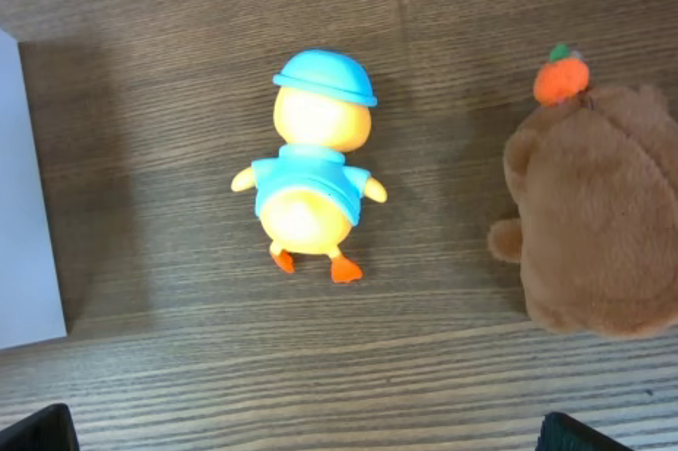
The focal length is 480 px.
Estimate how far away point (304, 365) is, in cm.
26.7
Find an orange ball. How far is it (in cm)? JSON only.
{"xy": [563, 76], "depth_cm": 21.3}
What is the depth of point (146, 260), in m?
0.281
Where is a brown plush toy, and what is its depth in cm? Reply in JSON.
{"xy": [629, 241], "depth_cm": 17.5}
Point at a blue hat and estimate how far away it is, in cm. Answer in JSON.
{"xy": [320, 72], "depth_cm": 22.9}
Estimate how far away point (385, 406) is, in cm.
26.1
